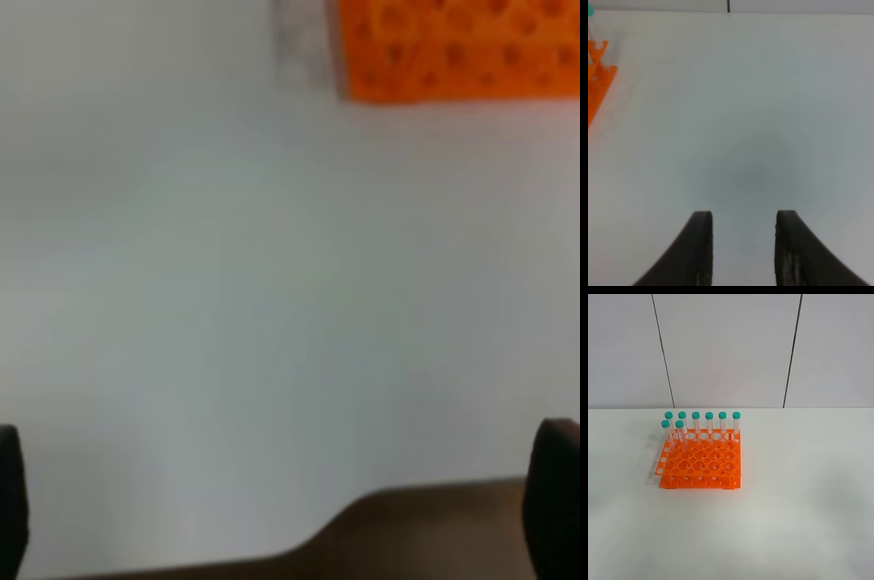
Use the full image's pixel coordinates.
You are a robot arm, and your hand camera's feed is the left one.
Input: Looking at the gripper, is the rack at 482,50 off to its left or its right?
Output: Right.
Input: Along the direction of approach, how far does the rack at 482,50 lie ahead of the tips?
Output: About 32.7 cm.
